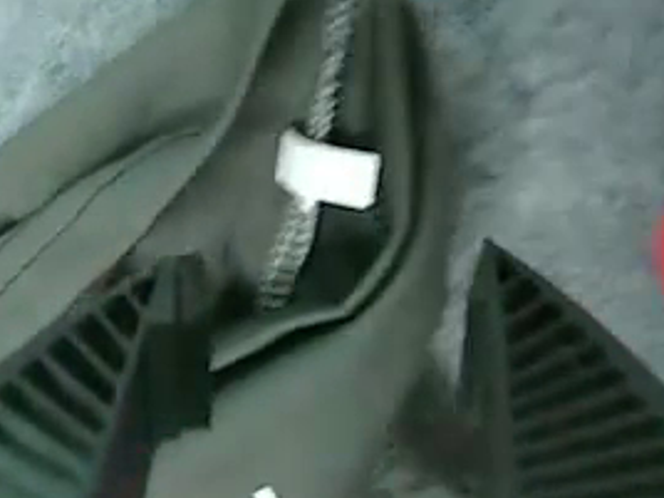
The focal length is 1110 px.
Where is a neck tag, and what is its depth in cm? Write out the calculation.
Pixel: (328, 174)
Edges: (318, 204), (333, 146)
Apparent span = √((333 - 318)² + (204 - 146)²) = 60 px
True span ≈ 1.2 cm
Depth = focal length × true span / apparent span = 1110 × 1.2 / 60 = 22.2 cm
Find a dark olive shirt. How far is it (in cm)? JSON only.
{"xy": [16, 276], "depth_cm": 21.5}
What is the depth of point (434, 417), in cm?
24.0
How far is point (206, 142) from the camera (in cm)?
19.2
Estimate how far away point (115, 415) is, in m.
0.104
